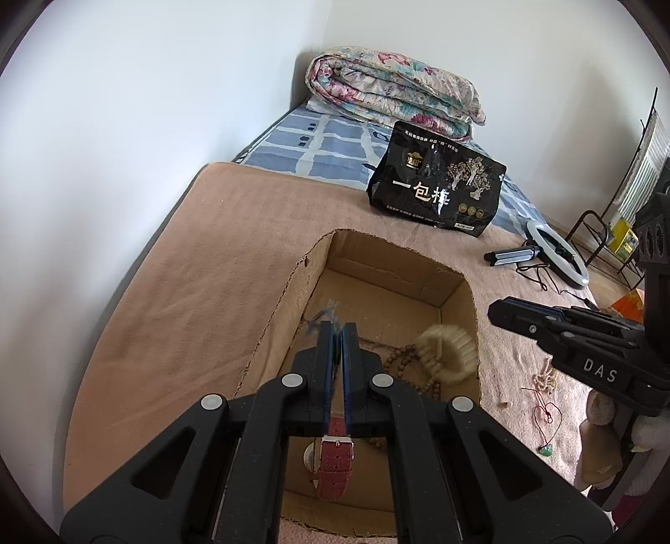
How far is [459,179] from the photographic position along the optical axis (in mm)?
391

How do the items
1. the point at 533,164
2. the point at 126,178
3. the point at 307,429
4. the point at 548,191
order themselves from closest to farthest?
the point at 307,429 → the point at 126,178 → the point at 533,164 → the point at 548,191

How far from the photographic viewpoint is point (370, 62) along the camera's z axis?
70.7 cm

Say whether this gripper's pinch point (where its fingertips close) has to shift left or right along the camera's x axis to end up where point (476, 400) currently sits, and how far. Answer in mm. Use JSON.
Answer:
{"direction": "right", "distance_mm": 113}

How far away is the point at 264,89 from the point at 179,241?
1.655 feet

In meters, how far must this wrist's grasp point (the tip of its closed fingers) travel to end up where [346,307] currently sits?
0.14

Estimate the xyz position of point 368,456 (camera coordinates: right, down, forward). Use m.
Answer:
(0.027, 0.160, 0.169)

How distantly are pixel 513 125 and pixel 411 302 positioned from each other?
5.388 feet

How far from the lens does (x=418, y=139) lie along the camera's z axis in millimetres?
358

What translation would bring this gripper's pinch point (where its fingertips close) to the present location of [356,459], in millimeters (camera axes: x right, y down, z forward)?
(17, 126, 36)

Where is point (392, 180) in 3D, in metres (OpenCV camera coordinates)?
(0.088, -0.128, 0.381)

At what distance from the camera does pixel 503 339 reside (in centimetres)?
29.0

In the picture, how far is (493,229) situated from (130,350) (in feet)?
2.09

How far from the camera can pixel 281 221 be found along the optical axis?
0.35 meters

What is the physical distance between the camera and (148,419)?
146 millimetres

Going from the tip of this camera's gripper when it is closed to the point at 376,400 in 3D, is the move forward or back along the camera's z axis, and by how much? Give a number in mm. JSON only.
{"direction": "back", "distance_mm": 56}

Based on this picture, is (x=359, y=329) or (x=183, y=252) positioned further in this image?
(x=183, y=252)

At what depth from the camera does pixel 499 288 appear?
14.36 inches

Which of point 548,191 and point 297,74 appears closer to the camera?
point 297,74

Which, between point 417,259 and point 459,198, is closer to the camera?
point 417,259

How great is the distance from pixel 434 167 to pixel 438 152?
25 mm

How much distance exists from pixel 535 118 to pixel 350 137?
1.42 metres

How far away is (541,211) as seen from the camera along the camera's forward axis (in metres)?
1.56

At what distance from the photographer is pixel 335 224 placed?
37.6cm

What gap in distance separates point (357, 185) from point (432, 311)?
298mm

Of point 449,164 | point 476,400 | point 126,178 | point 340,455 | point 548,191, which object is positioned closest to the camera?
point 340,455

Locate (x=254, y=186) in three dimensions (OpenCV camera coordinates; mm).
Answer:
(-132, -126, 393)
